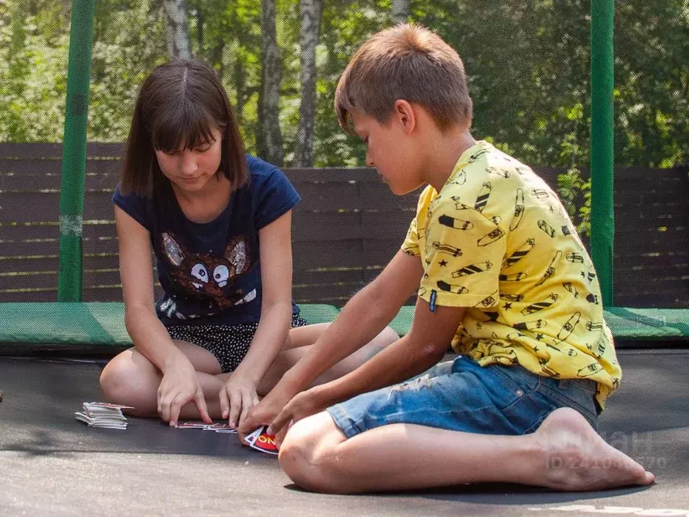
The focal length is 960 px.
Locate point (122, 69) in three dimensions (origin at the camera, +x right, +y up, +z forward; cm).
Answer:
(-77, 66, 333)

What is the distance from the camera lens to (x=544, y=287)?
4.69ft

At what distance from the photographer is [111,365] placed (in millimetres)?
1934

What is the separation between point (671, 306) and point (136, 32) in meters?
2.16

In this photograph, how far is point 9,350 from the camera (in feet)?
8.39

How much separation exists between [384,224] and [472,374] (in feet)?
7.38

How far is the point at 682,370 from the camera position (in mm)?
2521

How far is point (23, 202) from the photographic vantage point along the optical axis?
3450mm

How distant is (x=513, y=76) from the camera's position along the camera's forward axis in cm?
349

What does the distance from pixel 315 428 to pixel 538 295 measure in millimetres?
382

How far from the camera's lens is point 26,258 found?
3338 mm

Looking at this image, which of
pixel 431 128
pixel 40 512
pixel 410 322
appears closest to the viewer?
pixel 40 512

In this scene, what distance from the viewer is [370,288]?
69.0 inches

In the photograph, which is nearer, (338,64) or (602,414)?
(602,414)

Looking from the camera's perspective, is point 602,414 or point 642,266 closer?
point 602,414

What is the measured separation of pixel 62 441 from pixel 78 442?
3 centimetres

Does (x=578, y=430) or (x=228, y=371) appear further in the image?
(x=228, y=371)

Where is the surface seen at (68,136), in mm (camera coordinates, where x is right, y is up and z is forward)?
(-921, 408, 3198)

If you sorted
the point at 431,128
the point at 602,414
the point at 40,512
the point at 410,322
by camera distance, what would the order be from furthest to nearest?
the point at 410,322, the point at 602,414, the point at 431,128, the point at 40,512

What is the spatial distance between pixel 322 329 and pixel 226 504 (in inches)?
39.3

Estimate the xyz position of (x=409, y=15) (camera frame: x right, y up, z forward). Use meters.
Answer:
(0.23, 0.87, 3.47)

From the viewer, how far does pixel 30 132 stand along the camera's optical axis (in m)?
3.41

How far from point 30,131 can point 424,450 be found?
2510 mm
